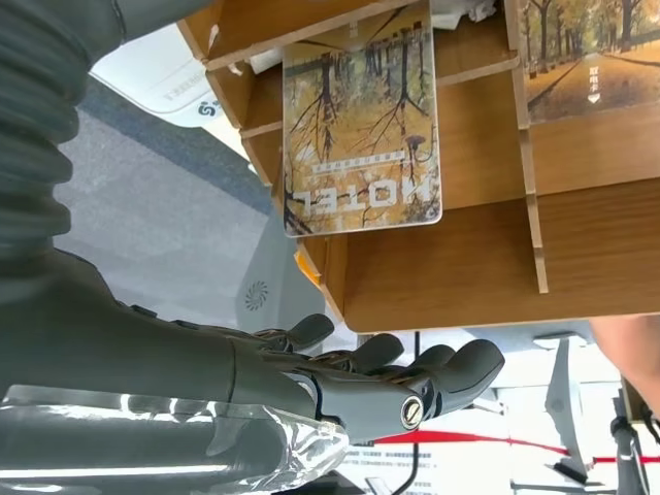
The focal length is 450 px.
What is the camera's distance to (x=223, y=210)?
79.54 inches

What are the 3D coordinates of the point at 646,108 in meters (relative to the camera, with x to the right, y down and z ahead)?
(0.136, -0.060, 0.179)

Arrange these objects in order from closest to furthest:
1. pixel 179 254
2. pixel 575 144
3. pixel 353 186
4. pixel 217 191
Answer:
pixel 353 186 → pixel 575 144 → pixel 217 191 → pixel 179 254

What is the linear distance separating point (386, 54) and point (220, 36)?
59 mm

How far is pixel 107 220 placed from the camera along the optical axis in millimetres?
2193

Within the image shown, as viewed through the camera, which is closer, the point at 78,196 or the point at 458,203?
the point at 458,203

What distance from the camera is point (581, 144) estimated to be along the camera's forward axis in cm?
20.0

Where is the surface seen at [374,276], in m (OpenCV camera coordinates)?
(0.025, 0.016, 0.239)

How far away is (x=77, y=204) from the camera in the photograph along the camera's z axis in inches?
81.86

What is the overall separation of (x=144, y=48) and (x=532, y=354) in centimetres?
418.6

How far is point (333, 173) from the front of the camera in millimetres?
151

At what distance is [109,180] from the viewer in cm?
188.0

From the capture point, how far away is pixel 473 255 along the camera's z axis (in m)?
0.22

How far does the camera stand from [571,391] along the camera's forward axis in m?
3.10

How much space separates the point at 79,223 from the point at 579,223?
7.974 ft

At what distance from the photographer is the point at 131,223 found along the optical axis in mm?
2202

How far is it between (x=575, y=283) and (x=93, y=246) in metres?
2.67

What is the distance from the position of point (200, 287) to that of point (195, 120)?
9.052 ft

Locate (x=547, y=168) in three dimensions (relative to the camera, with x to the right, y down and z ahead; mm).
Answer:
(108, -39, 213)

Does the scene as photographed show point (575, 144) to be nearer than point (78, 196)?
Yes

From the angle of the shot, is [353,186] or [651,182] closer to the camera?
[353,186]

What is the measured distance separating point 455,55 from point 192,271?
2.68m

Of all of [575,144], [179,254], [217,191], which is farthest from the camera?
[179,254]
